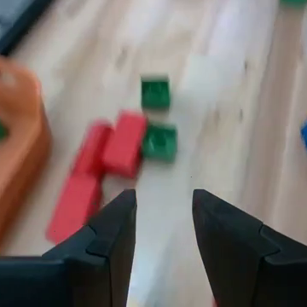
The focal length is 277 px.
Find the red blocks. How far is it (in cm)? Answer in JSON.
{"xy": [120, 146], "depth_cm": 26.3}
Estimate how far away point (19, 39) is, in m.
0.382
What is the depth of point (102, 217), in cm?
7.9
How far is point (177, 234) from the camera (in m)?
0.252
